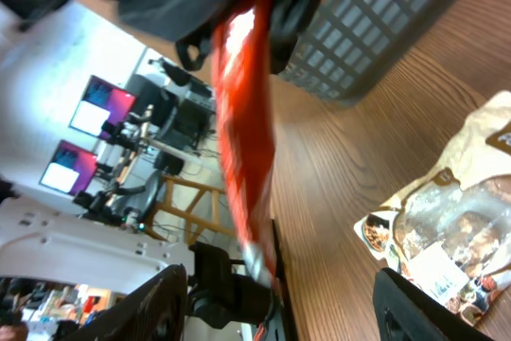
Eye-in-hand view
In terms of distance from the camera, is the grey basket at (362, 32) closer or farther than the packet at (484, 217)?
(A) farther (B) closer
Answer:
(A) farther
The packet at (484, 217) is fixed in place; which horizontal direction should the grey basket at (362, 32) be shifted to reach it?
(A) right (B) left
Answer:
(A) right
In the image, should the grey basket at (362, 32) move up or down to reach the packet at (484, 217)?
(A) up (B) down
Answer:
(B) down
